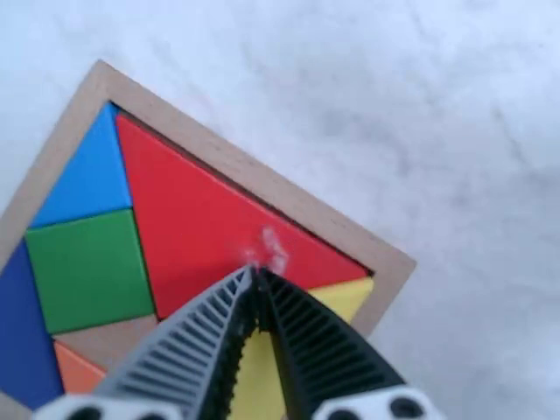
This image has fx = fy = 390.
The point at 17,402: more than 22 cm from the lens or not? no
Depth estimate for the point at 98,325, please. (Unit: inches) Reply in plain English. The distance between the lens and the point at 98,325 is 5.1 in.
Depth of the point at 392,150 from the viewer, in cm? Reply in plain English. From where the picture was taken, the point at 392,150 is about 13.2 cm away.
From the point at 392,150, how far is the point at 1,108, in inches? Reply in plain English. distance from the point at 392,150 to the point at 1,108 is roughly 5.2 in
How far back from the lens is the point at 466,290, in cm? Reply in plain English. Measured from the camera, the point at 466,290 is 13.2 cm away.
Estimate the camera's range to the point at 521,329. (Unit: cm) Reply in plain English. The z-distance from the camera to the point at 521,329 is 13.2 cm.
